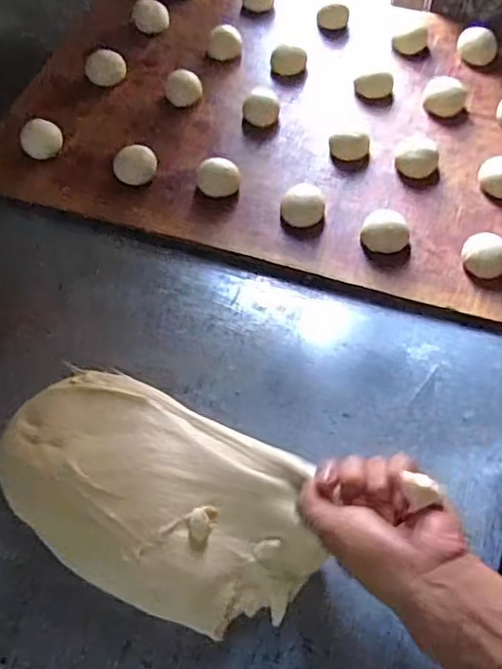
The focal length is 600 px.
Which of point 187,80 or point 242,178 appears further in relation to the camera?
point 187,80

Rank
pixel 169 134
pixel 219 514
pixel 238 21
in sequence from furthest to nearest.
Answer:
pixel 238 21, pixel 169 134, pixel 219 514

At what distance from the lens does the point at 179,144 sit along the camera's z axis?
2.239 feet

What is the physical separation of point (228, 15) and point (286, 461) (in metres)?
0.61

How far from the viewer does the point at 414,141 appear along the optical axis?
2.103 ft

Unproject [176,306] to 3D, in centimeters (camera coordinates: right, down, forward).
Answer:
(-7.0, -2.6, 57.4)

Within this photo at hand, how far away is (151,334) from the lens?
563 millimetres

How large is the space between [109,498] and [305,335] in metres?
0.22

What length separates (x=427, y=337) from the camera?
541mm

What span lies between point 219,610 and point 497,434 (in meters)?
0.26

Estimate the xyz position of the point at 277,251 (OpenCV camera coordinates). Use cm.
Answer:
(2.6, -8.1, 59.0)

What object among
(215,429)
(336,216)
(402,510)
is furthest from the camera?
(336,216)

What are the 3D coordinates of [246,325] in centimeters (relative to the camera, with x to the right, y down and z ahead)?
(-0.4, -0.8, 55.9)

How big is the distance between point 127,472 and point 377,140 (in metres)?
0.44

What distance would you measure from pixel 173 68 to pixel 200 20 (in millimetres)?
118

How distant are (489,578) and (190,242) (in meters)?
0.40

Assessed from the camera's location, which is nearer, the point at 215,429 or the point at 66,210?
the point at 215,429

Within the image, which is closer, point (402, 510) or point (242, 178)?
point (402, 510)

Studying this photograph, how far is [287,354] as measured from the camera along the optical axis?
1.777 feet

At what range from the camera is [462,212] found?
595 millimetres

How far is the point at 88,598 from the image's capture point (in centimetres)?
44.8

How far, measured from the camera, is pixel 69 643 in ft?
1.42

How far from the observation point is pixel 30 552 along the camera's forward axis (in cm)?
47.5
